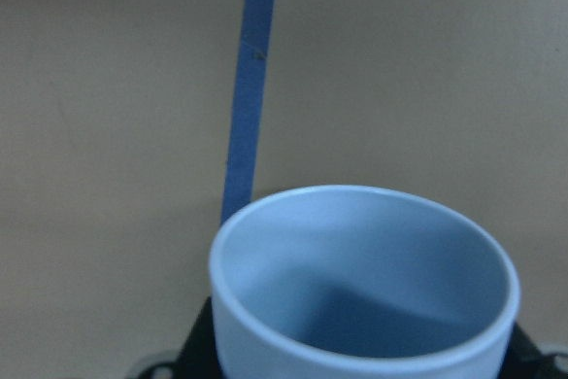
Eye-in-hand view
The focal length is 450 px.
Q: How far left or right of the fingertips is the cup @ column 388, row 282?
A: Right: 15 mm.
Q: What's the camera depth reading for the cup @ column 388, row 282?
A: Approximately 156 mm.
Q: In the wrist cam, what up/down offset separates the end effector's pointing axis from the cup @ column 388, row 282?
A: Up: 11 mm.
